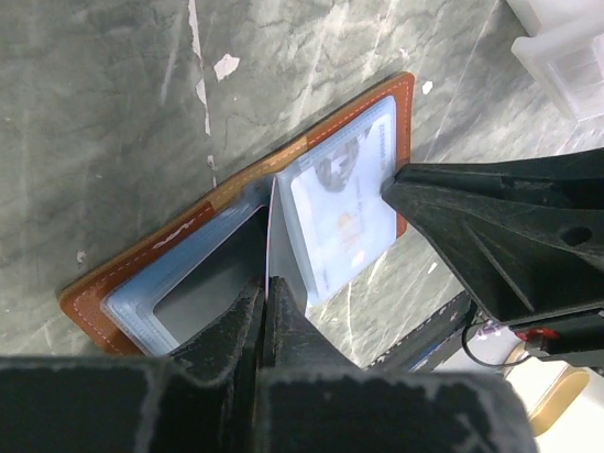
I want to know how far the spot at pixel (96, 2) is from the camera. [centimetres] 9.9 centimetres
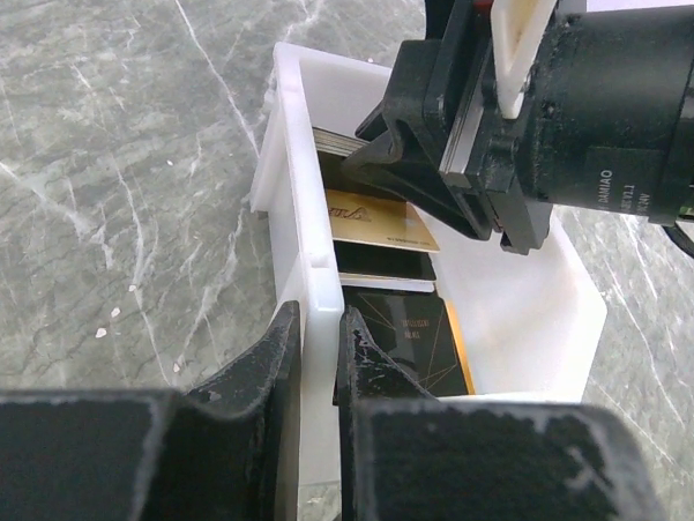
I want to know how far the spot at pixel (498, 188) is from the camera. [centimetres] 11.2 centimetres
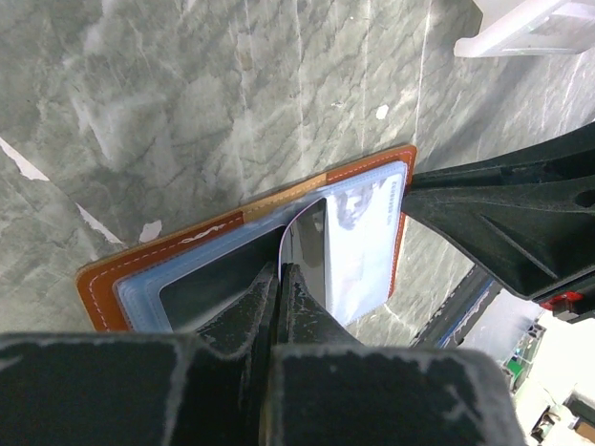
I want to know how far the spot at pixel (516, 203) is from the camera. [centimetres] 15.8 centimetres
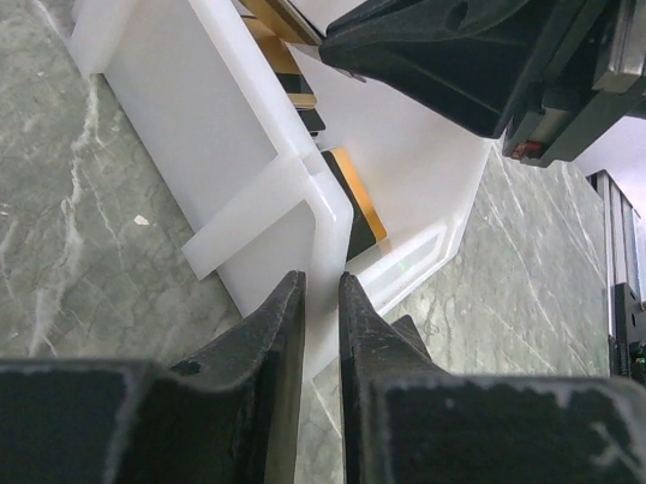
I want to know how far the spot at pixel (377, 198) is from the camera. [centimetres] 24.6 centimetres
